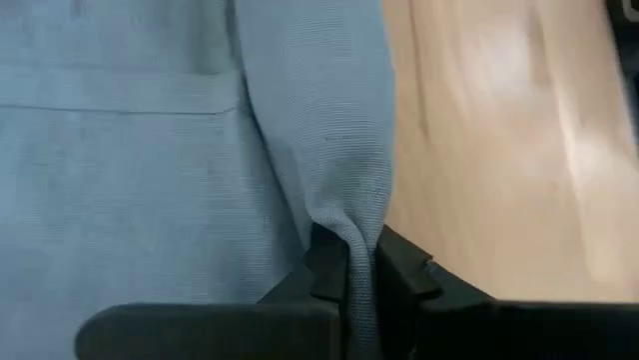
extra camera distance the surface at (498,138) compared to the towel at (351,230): 35 mm
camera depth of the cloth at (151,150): 110 mm
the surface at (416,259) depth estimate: 75 mm
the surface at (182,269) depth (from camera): 106 mm
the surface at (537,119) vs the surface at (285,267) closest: The surface at (285,267)
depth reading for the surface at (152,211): 107 mm
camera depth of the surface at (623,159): 144 mm
